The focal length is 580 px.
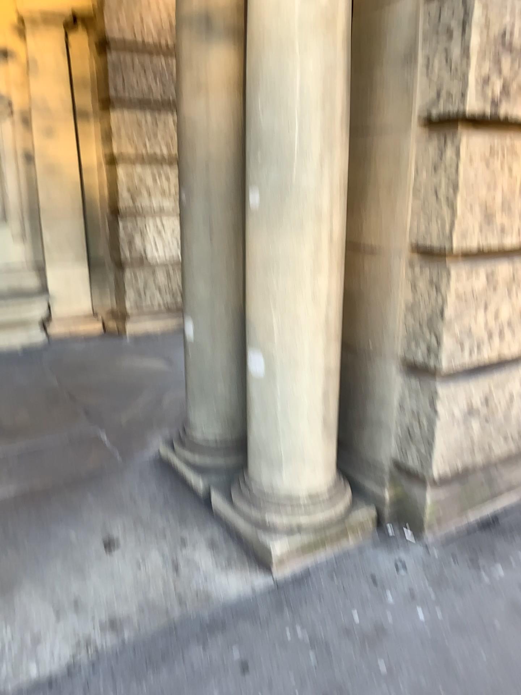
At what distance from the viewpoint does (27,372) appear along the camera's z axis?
15.5ft

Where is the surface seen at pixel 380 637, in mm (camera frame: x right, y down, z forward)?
(427, 1056, 2043)

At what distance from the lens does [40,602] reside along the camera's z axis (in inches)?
86.5

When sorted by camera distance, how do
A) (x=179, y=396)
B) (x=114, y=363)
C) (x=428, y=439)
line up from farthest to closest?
(x=114, y=363) > (x=179, y=396) > (x=428, y=439)

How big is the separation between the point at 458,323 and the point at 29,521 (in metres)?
2.14

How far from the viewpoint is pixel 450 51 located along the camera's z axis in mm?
2178

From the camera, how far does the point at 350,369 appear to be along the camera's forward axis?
292 centimetres

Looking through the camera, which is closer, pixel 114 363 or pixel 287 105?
pixel 287 105

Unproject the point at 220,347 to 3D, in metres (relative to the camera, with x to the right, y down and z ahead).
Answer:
(-0.20, 0.04, 2.98)

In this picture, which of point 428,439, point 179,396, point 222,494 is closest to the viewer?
point 428,439

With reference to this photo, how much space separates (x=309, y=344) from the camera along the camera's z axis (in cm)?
237

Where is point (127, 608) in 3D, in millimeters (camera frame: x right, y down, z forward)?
(-497, 1010, 2170)

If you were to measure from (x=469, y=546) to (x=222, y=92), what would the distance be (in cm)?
233

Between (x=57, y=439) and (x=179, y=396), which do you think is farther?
(x=179, y=396)

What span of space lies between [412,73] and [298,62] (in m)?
0.53

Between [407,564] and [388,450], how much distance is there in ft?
1.77

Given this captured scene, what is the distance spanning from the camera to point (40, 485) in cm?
297

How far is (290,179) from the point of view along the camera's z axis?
2.18 m

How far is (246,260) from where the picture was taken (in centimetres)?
239

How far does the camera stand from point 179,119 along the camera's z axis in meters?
2.68

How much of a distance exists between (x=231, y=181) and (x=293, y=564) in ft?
5.77

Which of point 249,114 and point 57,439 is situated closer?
point 249,114

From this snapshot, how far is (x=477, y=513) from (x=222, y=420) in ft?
4.46
